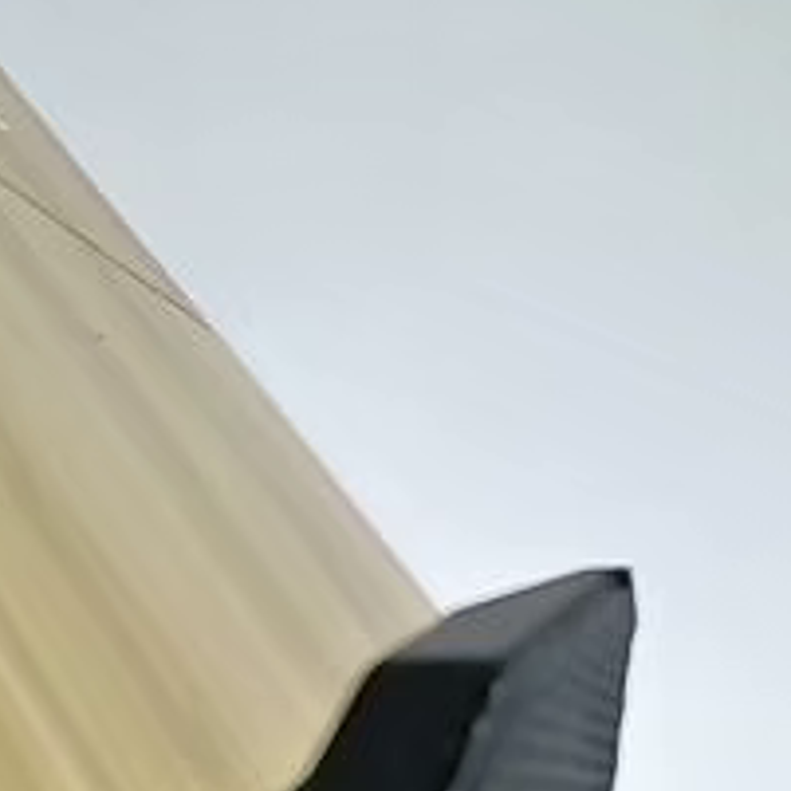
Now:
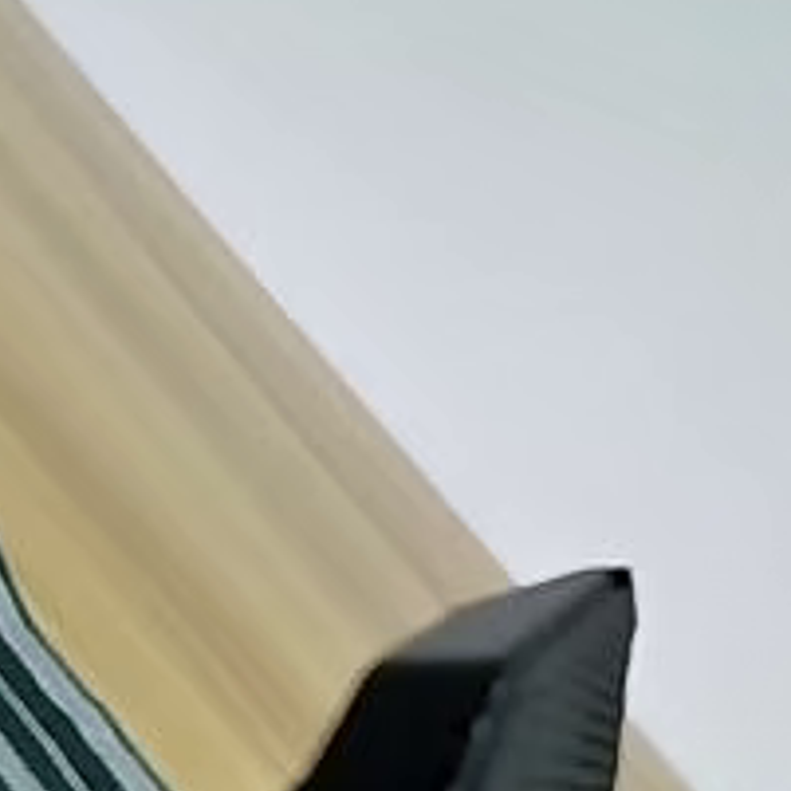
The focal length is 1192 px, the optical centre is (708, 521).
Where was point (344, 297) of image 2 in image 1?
hidden
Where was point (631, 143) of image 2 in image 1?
[770, 528]
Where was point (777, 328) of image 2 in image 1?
out of view
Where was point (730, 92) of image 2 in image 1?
out of view
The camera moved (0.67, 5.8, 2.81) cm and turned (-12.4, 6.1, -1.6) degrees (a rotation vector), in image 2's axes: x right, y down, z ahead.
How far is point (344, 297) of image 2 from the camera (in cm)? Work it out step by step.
Match in image 1: hidden, so can't triangulate
Depth by eye ≈ 64.1 cm
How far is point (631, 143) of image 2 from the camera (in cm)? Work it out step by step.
Match in image 1: (770, 528)
Lens distortion: small
Corrected for the turn = (770, 528) rotated by (12.4, -6.1, 1.6) degrees = (646, 266)
Parallax in y = 266 - 143 = 123 px
Pixels from centre = 266 - 521 = -255 px
Depth = (focal length · move down - pixels from centre · move ahead) / parallax = (1192 · 5.8 - (-255) · 2.81) / 123 = (6913.6 - (-716.55)) / 123 = 7630.15 / 123 = 62.0 cm
